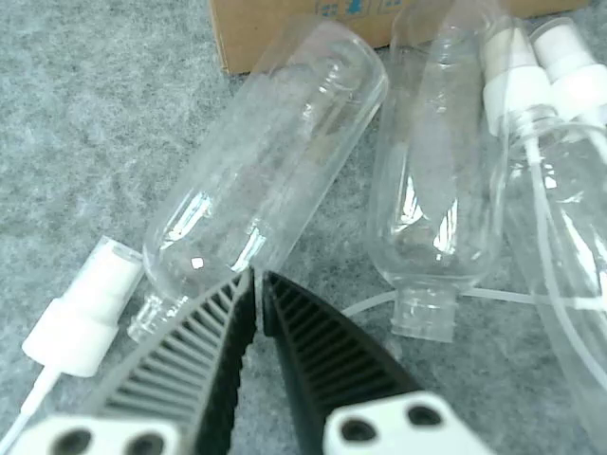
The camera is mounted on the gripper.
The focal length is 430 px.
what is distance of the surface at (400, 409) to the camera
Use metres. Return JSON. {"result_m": 0.074}
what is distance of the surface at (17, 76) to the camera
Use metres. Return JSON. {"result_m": 0.188}
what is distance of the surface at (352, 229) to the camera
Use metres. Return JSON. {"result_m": 0.168}
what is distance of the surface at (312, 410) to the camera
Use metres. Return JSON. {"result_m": 0.079}
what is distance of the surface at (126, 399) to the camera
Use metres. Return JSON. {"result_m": 0.082}
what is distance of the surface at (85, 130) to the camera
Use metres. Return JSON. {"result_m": 0.180}
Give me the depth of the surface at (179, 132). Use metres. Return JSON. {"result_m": 0.180}
